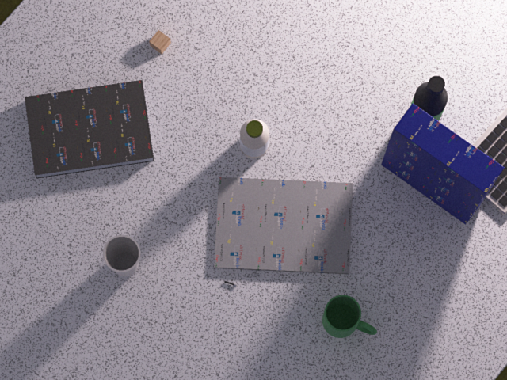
> distance the book located at 89,129 and the bottle located at 432,96
Use feet. Return JSON.
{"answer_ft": 2.1}
> So how far away from us is the box located at 440,164 in this picture? Use feet. Return JSON.
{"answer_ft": 10.3}
> does the book located at 89,129 sit further than 19 feet away from the lens
Return JSON.
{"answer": false}
> Find the depth of the spot at 473,175. Use feet. Return JSON.
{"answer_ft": 10.2}
> What's the z-distance of the cube located at 160,42 from the camera? Use feet. Return JSON.
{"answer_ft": 11.2}
> Estimate how far from the lens the bottle located at 432,96 is. Use feet. Return JSON.
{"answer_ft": 10.6}
> Give the depth of the spot at 496,199 relative to the camera. Use feet. Return JSON.
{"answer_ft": 11.1}
> How far does the spot at 107,112 lie from the point of view of this shot? Use feet. Return JSON.
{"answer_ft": 11.1}
